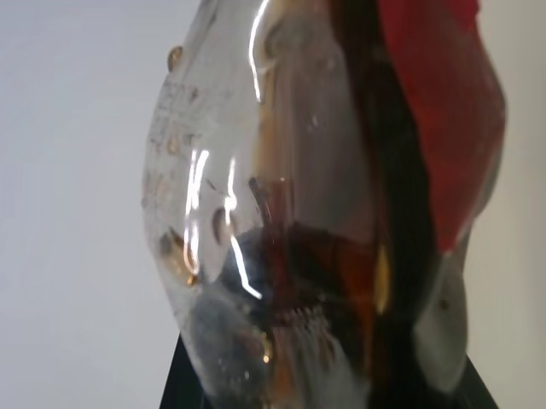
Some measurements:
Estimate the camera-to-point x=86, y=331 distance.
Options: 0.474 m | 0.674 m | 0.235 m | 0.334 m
0.334 m
